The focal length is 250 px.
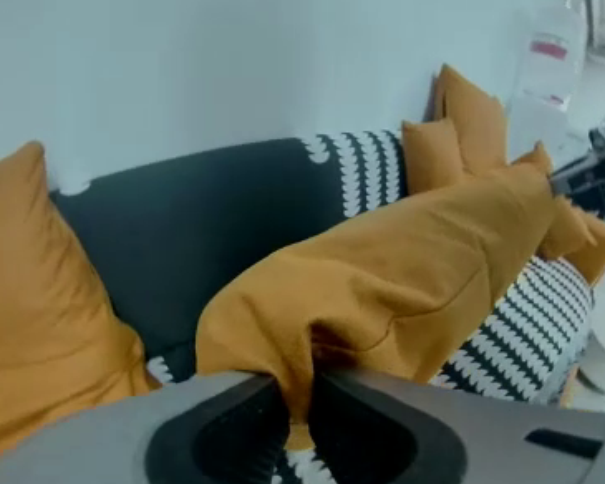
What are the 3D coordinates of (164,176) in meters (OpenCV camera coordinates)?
(-0.191, -0.092, 0.313)

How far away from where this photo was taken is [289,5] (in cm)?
30.3

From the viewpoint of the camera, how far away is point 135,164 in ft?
1.014

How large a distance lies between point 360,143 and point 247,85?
0.835 ft

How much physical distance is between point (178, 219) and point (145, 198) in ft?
0.179

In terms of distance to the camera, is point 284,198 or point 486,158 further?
point 486,158

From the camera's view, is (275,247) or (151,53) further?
(275,247)

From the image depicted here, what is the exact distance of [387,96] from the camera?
523mm

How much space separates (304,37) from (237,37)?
119mm

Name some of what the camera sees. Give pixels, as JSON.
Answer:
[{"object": "cushion", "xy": [415, 277]}]

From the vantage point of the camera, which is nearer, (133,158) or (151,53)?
(151,53)

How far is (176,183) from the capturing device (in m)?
0.320

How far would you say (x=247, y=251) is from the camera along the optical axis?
402 millimetres

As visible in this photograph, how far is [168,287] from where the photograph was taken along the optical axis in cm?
33.9

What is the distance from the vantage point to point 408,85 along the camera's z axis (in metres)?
0.542

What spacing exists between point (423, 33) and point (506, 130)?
48.8 centimetres

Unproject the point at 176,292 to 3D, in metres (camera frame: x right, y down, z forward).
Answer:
(-0.190, 0.078, 0.348)

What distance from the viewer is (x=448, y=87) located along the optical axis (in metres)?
0.550
